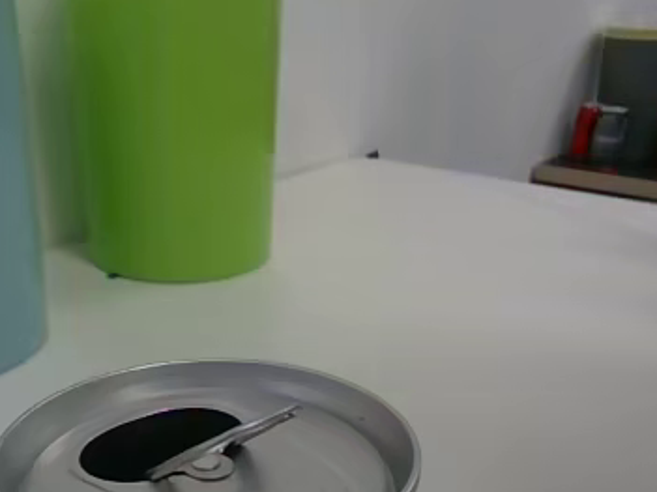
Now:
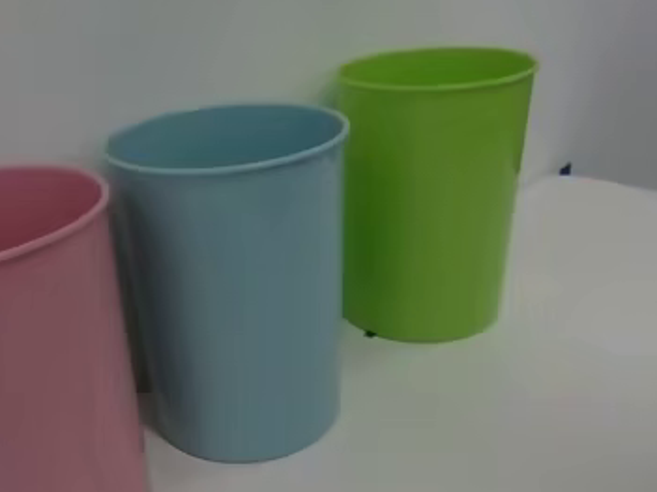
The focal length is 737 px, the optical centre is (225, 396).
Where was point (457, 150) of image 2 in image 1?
[192, 33]
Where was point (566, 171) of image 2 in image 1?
[372, 156]
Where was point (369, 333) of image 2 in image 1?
[111, 275]
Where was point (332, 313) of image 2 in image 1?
[10, 197]
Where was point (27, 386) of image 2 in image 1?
out of view
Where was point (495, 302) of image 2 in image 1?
[258, 242]
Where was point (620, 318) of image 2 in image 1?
[398, 268]
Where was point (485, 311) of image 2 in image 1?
[246, 251]
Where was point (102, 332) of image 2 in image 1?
out of view
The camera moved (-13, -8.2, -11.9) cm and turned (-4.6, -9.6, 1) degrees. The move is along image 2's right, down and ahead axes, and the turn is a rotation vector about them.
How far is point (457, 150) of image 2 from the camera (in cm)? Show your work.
Match in image 1: (192, 33)
Lens distortion: small
With the camera's turn undone = (192, 33) rotated by (4.6, 9.6, -1) degrees = (310, -47)
Shift in y = -47 - 150 = -197 px
Pixels from centre = -47 - 396 = -443 px
Depth = (focal length * move down - pixels from centre * move ahead) / shift = (737 * (-8.2) - (-443) * (-11.9)) / (-197) = (-6043.4 - 5271.7) / (-197) = -11315.1 / (-197) = 57.4 cm
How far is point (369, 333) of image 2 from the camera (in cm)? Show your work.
Match in image 1: (111, 275)
Lens distortion: small
With the camera's turn undone = (111, 275) rotated by (4.6, 9.6, -1) degrees = (232, 216)
Shift in x = 232 - 369 = -137 px
Pixels from centre = 232 - 225 = 7 px
Depth = (focal length * move right - pixels from centre * move ahead) / shift = (737 * (-13) - 7 * (-11.9)) / (-137) = (-9581 - (-83.3)) / (-137) = -9497.7 / (-137) = 69.3 cm
